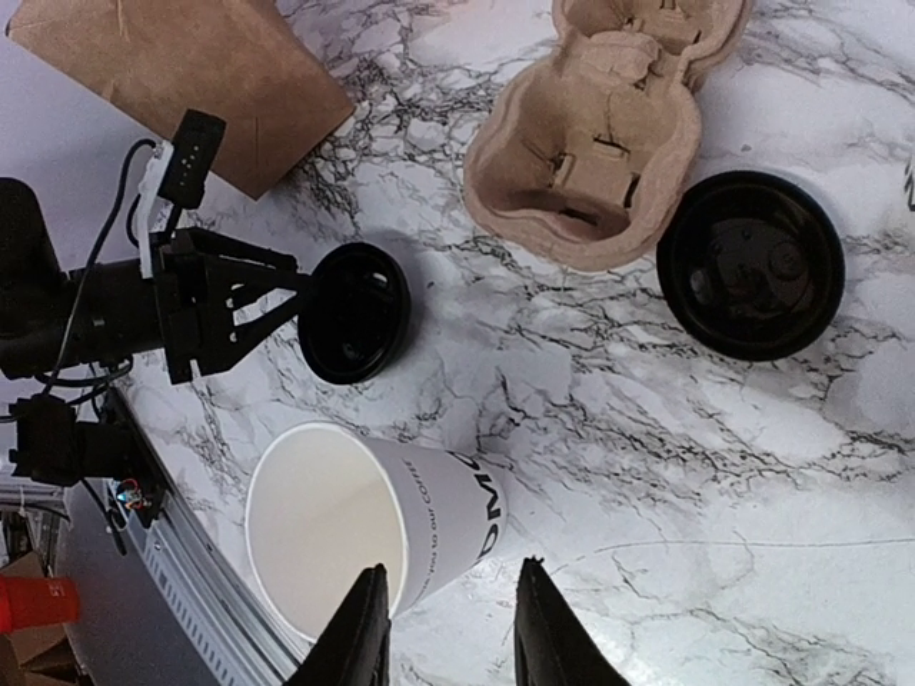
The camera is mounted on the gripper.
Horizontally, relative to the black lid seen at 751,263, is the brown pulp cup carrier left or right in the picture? Left
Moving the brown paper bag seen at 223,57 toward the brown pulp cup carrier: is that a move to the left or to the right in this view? Right
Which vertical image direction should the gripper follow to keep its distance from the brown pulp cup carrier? Down
